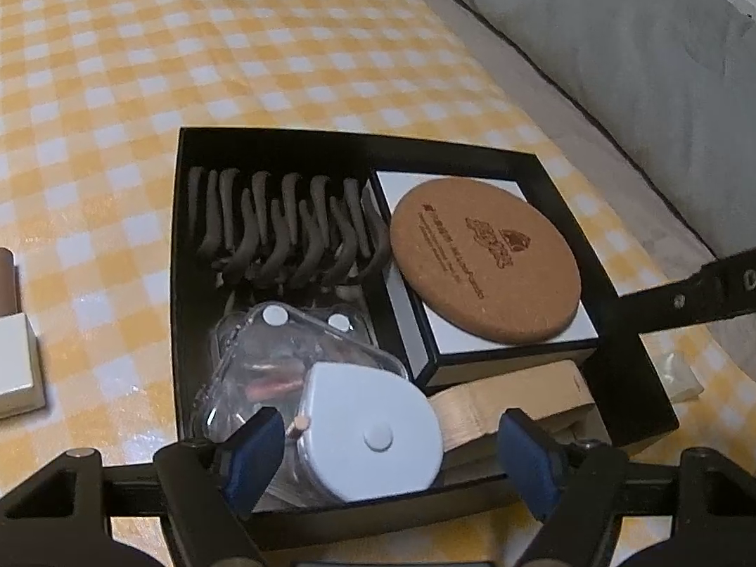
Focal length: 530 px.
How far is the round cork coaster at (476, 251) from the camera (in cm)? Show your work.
Actual span ≈ 9.8 cm
Edges: (400, 199), (570, 321)
Span in pixels = √((570 - 400)² + (321 - 199)²) = 209 px
Distance = focal length × actual span / span in pixels = 530 × 9.8 / 209 = 24.9 cm
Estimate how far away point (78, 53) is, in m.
0.31
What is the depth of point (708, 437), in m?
0.29
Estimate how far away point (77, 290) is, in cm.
22.8
